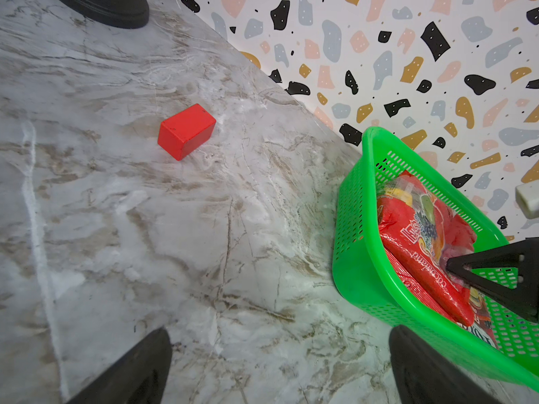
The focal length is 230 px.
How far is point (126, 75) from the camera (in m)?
0.256
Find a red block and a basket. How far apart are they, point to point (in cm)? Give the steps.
Red block: pixel (185, 131), depth ≈ 22.8 cm
Basket: pixel (531, 361), depth ≈ 31.1 cm
Gap in the image plane ≈ 51.6 cm
Depth gap = 31.1 − 22.8 = 8.3 cm
Total distance = √(gap in the image plane² + depth gap²) = √(51.6² + 8.3²) = 52.3 cm
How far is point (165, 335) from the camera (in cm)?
9.0
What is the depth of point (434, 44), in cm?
36.8
